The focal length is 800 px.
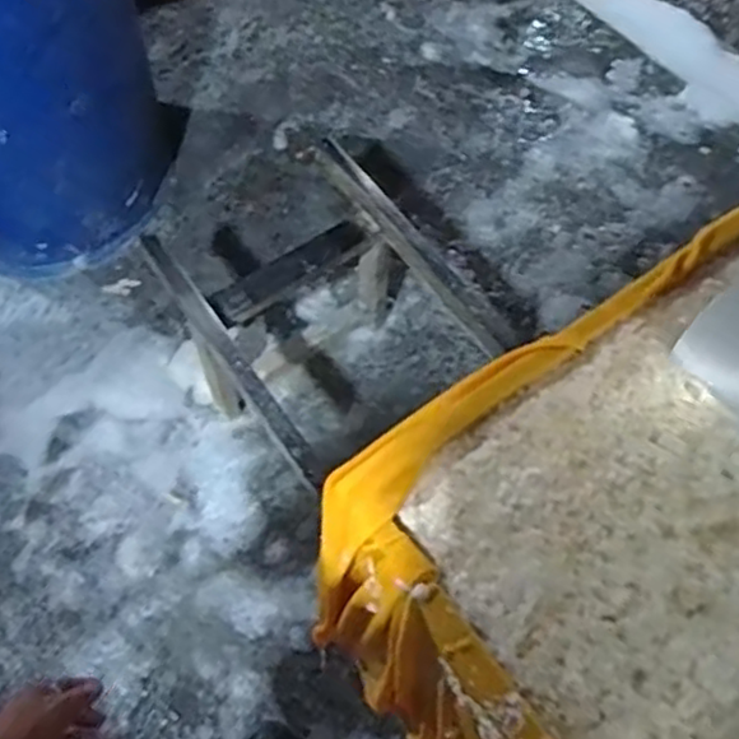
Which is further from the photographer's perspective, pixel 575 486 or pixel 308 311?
pixel 308 311

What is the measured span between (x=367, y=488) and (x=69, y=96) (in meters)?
1.229

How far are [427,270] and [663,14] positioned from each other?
4.272ft

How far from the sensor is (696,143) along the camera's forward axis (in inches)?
79.07

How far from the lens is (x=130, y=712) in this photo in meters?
1.431

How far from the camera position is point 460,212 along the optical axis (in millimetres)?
1864

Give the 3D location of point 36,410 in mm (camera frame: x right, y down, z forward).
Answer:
(-687, 81, 1644)

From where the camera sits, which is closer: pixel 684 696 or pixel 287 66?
pixel 684 696

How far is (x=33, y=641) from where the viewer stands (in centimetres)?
148.2

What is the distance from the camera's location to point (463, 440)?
0.557 m

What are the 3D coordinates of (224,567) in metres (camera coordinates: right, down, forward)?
(-0.276, 0.369, 1.558)

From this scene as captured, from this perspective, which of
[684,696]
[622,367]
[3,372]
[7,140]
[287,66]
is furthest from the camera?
[287,66]

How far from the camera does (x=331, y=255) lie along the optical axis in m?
1.377

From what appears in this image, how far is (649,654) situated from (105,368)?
4.650 ft

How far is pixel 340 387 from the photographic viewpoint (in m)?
1.756

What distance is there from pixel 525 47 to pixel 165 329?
1231 mm

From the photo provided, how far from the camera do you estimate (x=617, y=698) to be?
1.621 feet

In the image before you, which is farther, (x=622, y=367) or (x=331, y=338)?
(x=331, y=338)

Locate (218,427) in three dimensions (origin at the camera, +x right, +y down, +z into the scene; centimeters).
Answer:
(-31.1, 11.3, 165.4)

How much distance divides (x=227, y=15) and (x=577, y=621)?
207.3 centimetres

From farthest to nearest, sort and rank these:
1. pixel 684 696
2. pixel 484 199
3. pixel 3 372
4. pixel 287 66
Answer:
pixel 287 66, pixel 484 199, pixel 3 372, pixel 684 696

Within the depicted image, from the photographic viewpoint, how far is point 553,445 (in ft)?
1.830

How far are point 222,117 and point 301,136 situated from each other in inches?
8.14
